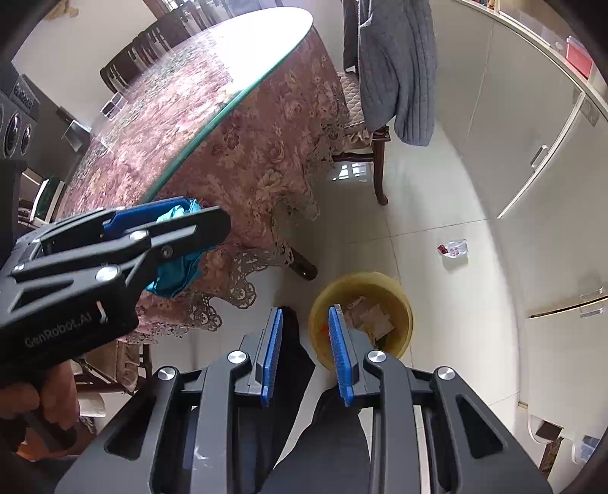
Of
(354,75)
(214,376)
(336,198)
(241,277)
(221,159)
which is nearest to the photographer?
(214,376)

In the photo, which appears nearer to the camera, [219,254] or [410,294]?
[219,254]

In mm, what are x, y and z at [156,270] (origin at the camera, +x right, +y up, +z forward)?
(-54, -6, 75)

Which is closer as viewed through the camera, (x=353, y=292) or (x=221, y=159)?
(x=221, y=159)

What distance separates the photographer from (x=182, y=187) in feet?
0.743

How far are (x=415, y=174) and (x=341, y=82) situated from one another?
0.547 meters

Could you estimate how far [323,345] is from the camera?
2.081 ft

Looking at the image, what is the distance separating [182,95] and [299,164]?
0.760 ft

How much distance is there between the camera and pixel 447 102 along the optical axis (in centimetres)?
78.8

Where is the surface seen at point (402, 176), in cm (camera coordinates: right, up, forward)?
(46.3, 36.4, 96.6)

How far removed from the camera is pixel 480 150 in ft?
2.241

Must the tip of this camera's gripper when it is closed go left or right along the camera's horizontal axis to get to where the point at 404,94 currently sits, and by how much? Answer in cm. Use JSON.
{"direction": "right", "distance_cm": 22.2}

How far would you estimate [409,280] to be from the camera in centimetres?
82.0

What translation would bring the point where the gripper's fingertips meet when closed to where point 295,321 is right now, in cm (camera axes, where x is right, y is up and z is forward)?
(-2.8, -22.0, 74.6)

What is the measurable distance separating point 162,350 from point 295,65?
4.337 feet

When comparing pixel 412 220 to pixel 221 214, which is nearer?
pixel 221 214

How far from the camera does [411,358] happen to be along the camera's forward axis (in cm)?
72.7

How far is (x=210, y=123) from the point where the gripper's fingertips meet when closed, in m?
0.208

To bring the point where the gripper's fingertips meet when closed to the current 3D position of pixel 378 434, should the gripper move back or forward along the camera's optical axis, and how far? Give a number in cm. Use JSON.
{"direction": "back", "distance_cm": 8.2}

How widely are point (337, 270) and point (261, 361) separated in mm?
850

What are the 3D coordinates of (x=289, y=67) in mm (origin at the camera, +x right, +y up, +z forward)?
(-18, 257, 243)

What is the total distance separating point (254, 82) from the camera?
0.208 m

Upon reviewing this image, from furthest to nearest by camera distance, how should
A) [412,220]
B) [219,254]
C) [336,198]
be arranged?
[336,198], [412,220], [219,254]

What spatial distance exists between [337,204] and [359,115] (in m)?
0.473

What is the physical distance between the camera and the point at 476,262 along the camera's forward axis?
0.751 meters

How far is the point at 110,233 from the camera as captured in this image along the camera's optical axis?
99 mm

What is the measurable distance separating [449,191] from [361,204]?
1.404ft
